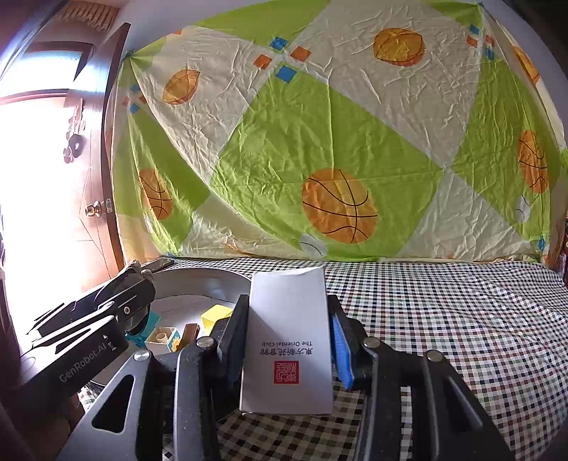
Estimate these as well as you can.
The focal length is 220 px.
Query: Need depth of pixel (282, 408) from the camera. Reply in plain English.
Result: Pixel (282, 408) has a depth from the camera of 2.8 in.
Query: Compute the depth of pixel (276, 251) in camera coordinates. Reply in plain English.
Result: Pixel (276, 251) sits 20.7 in from the camera.
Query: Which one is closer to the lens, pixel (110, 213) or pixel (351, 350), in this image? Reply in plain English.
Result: Of pixel (110, 213) and pixel (351, 350), nearest the camera position is pixel (351, 350).
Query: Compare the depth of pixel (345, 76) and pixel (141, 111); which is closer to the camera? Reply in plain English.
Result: For pixel (345, 76) versus pixel (141, 111), closer to the camera is pixel (345, 76).
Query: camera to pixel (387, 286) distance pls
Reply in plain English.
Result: Pixel (387, 286) appears at a camera distance of 13.9 in.
